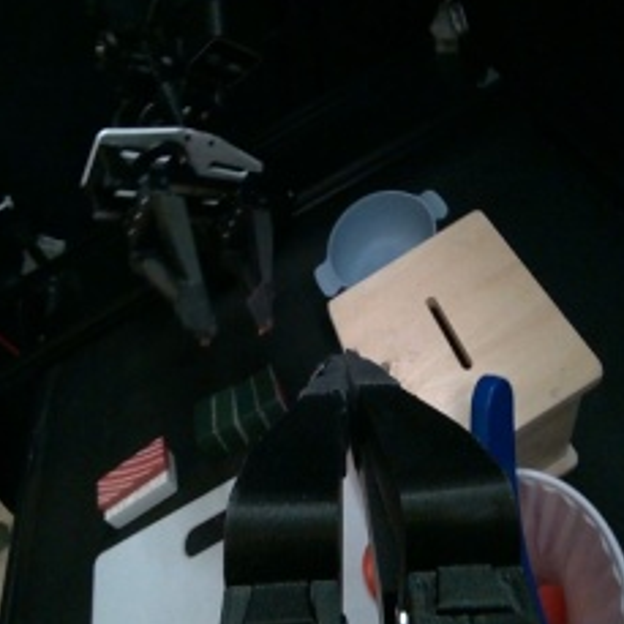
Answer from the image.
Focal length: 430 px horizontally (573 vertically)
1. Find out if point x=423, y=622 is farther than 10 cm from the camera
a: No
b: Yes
a
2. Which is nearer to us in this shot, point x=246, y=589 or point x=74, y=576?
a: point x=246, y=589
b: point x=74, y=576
a
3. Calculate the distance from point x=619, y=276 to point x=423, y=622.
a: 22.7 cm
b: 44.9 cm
b
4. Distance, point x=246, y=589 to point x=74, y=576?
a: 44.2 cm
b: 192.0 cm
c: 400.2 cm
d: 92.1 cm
a
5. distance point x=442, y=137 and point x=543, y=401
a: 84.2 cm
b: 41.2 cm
b
